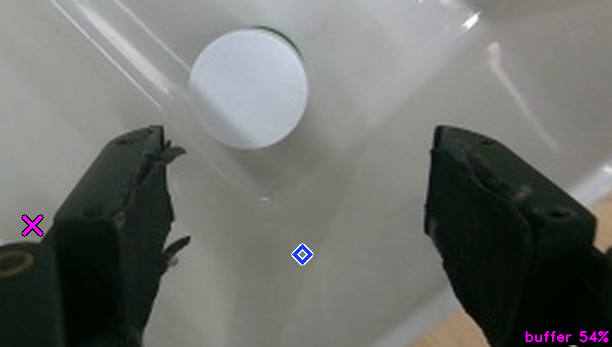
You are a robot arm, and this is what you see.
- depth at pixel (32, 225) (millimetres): 126
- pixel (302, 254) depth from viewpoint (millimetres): 193
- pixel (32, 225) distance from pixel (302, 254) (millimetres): 96
